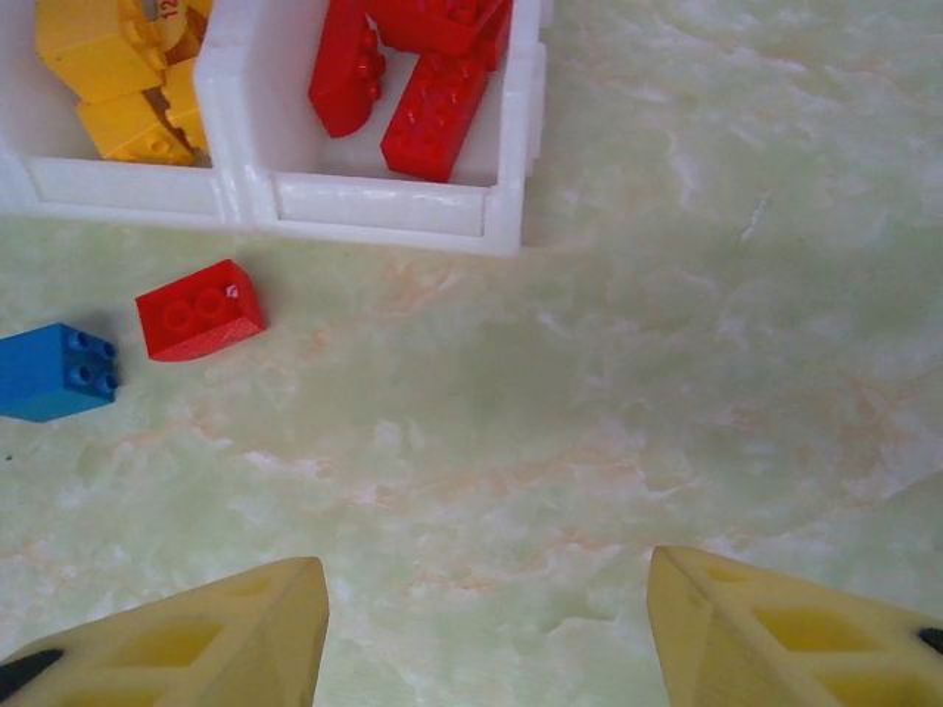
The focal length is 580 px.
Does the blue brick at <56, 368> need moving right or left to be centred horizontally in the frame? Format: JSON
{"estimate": "right"}
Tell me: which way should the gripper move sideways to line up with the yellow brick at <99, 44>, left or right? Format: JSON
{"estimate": "left"}
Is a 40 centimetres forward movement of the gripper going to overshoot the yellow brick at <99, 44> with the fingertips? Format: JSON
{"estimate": true}
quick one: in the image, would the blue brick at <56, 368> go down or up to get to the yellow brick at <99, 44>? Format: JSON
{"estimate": "up"}
